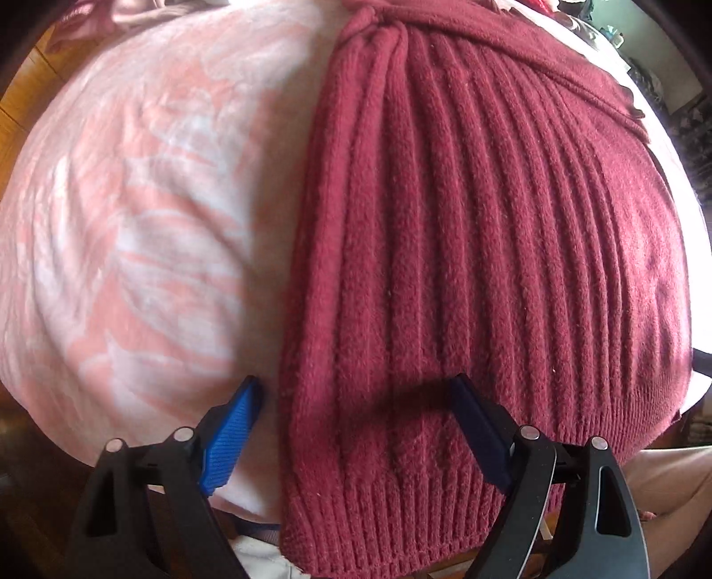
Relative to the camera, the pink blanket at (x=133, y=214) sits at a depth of 11.7 cm.
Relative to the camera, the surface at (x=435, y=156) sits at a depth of 12.4 cm.
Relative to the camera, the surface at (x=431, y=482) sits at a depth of 10.0 cm.
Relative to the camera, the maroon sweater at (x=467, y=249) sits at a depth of 12.1 cm.
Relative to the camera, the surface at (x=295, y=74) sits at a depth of 13.4 cm.
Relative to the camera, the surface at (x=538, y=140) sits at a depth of 13.2 cm.
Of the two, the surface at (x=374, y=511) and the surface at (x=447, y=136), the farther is the surface at (x=447, y=136).
